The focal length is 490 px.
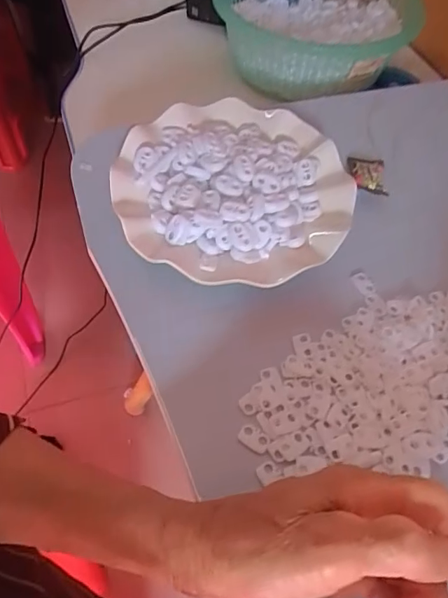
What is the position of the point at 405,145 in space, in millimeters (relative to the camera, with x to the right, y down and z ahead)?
(163, -138, 440)

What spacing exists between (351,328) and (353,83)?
0.327 m

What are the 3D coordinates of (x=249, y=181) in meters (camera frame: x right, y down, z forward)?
(0.019, -0.088, 0.362)

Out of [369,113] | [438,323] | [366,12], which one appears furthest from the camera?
[366,12]

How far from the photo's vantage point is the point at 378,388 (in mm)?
310

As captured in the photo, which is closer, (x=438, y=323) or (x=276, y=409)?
(x=276, y=409)

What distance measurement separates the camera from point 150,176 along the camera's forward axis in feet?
1.193

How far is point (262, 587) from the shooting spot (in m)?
0.203

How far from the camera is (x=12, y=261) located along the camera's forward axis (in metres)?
0.964

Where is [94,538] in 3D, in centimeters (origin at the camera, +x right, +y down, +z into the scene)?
(-6.5, 11.9, 24.7)

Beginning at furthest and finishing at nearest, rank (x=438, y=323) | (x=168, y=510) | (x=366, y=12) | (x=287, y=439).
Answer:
(x=366, y=12), (x=438, y=323), (x=287, y=439), (x=168, y=510)

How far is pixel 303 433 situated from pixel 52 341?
108.7cm

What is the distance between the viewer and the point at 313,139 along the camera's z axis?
0.397 metres

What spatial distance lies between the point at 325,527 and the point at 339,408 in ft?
0.346

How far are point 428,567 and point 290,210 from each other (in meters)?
0.235

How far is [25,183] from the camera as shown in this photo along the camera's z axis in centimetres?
143.3

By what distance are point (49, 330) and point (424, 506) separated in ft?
3.854

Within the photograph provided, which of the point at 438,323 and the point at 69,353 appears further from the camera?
the point at 69,353

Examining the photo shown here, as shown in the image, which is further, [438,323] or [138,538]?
[438,323]

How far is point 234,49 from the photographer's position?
542 mm

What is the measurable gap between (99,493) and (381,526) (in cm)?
13.6

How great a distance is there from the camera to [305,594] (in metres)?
0.204

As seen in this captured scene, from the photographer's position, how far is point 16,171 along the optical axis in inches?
56.30
